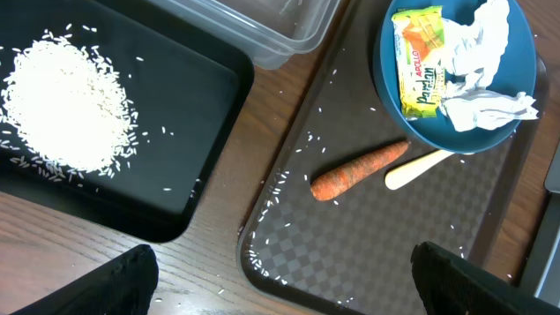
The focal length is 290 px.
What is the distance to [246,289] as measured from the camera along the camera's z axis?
0.30 metres

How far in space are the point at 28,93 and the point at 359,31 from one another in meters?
0.33

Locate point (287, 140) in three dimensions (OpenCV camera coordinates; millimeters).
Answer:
(8, -18, 308)

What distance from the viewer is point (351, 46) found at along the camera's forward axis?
32.4cm

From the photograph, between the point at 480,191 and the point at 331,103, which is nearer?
the point at 331,103

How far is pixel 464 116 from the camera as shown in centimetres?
31.8

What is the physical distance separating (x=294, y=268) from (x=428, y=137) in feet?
0.68

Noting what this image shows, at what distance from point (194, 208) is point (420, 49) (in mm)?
299

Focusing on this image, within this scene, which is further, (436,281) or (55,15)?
(55,15)

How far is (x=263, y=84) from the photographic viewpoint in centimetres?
30.5

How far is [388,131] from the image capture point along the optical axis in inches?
13.23

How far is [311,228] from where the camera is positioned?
1.037 feet

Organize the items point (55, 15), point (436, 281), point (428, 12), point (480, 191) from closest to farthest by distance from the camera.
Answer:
point (436, 281)
point (55, 15)
point (428, 12)
point (480, 191)

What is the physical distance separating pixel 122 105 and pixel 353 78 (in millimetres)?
242

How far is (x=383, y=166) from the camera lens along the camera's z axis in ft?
1.05

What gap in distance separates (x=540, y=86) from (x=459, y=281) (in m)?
0.46

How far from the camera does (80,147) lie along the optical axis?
263 mm

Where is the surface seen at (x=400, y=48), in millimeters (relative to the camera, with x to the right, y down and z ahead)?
(137, -124, 322)

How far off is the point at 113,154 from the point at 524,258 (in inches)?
20.80

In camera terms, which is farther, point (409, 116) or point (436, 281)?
point (409, 116)

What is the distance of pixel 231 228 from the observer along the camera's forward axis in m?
0.30

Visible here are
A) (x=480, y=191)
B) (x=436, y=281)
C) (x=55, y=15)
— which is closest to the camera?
(x=436, y=281)

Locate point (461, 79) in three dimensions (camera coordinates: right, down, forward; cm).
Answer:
(21.5, -9.2, 33.4)
